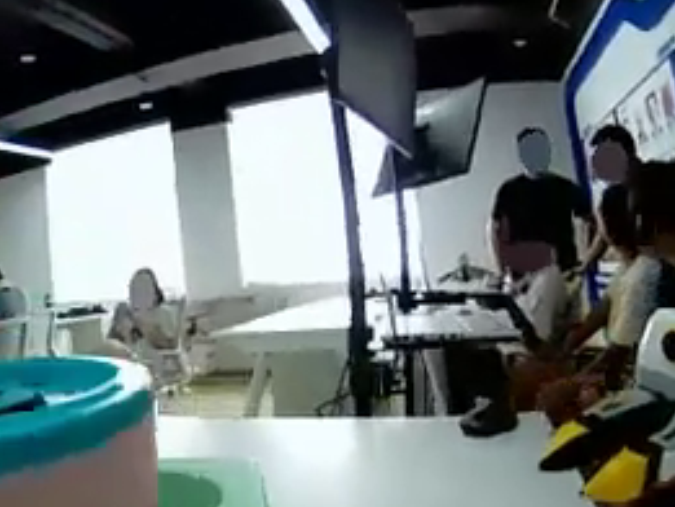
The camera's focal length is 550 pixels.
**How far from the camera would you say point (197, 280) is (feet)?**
16.6

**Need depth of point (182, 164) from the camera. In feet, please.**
16.9

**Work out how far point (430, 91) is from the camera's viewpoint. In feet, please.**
15.8

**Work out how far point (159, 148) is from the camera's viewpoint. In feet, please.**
17.0

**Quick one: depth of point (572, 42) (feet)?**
12.9

